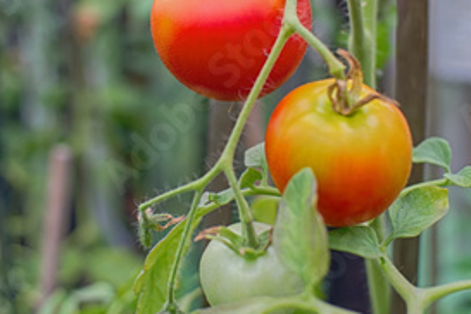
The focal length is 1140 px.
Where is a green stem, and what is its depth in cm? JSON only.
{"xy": [182, 251], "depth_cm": 42.5}
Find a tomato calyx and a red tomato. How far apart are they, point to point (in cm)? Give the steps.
Tomato calyx: at (238, 240), depth ≈ 44.2 cm
Red tomato: at (226, 26), depth ≈ 44.7 cm
Offset in the image plane ≈ 8.3 cm
Depth offset = 44.7 − 44.2 = 0.5 cm
Total distance = √(offset in the image plane² + depth offset²) = √(8.3² + 0.5²) = 8.3 cm
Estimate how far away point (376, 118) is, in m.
0.423
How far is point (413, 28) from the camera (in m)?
0.540
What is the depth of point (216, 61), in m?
0.452
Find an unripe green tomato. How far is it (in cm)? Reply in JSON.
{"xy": [244, 273], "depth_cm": 43.2}
